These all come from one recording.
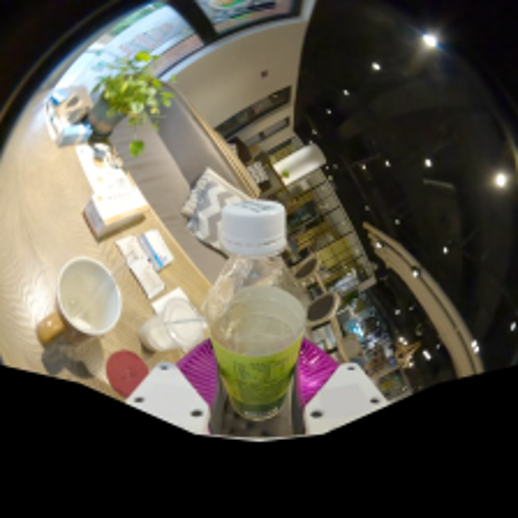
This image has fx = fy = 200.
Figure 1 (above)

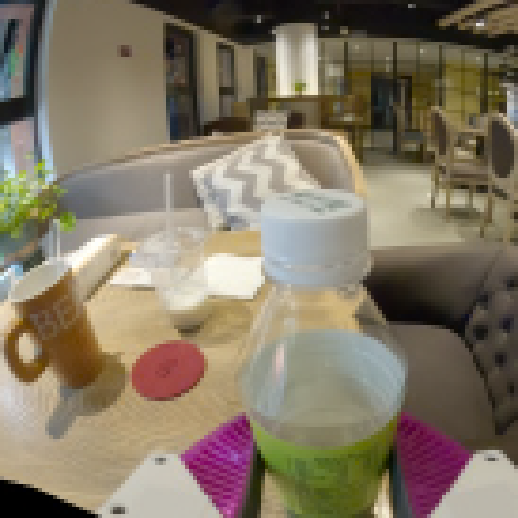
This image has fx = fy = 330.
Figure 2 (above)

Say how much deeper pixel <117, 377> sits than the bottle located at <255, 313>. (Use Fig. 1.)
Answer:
0.4 ft
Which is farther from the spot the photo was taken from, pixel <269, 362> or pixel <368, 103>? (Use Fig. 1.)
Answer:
Pixel <368, 103>
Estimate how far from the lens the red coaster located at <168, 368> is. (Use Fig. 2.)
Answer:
1.1 ft
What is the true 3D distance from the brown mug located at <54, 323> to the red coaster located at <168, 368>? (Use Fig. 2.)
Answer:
0.5 ft
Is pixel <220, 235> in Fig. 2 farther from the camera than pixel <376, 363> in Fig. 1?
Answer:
No
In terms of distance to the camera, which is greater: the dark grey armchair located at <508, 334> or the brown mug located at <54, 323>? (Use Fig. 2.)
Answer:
The dark grey armchair
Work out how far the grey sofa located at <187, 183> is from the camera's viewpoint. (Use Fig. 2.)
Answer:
5.3 ft
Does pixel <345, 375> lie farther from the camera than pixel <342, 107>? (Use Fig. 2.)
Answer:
No
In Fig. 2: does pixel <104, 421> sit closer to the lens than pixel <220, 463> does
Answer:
No
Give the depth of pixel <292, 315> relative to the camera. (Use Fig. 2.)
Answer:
0.3 ft
